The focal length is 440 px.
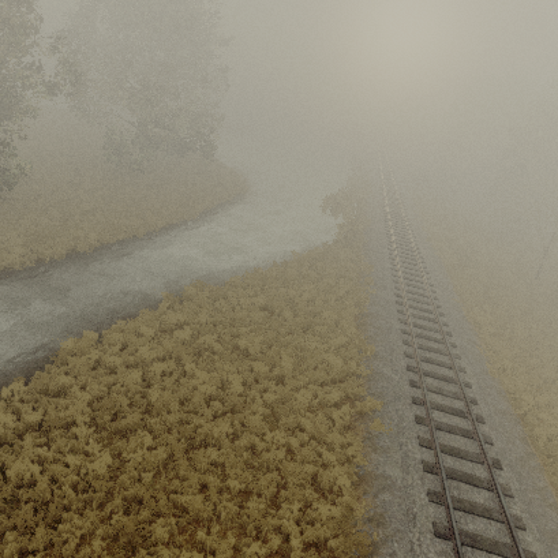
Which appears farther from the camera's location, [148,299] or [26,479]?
[148,299]

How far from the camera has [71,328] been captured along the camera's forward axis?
16.5 metres

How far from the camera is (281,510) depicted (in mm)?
11029

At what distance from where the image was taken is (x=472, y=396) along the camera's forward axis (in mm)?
16563

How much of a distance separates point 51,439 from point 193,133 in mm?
30543

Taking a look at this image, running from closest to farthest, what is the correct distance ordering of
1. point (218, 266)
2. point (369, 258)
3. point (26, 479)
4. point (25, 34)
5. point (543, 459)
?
point (26, 479)
point (543, 459)
point (25, 34)
point (218, 266)
point (369, 258)

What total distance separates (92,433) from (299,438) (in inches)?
230

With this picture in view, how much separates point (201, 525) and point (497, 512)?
7.67 meters

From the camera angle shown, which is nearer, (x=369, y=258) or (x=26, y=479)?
(x=26, y=479)

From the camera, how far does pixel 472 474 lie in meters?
13.0

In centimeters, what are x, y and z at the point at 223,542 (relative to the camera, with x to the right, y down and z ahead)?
(-124, 578, 1004)

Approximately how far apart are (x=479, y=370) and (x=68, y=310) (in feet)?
56.0

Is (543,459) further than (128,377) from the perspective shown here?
Yes

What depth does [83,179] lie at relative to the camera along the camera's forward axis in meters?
31.4

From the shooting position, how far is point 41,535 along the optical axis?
960cm

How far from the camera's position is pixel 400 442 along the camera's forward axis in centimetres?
1375

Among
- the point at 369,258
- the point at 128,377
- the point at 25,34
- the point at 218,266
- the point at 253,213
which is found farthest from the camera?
the point at 253,213

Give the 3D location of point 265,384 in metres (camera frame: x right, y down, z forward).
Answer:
(-0.47, 3.57, 15.32)

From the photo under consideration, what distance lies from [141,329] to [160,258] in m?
8.08

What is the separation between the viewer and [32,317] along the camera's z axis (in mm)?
16669

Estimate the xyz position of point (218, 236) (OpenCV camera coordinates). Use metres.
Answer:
(-3.95, -2.86, 28.59)
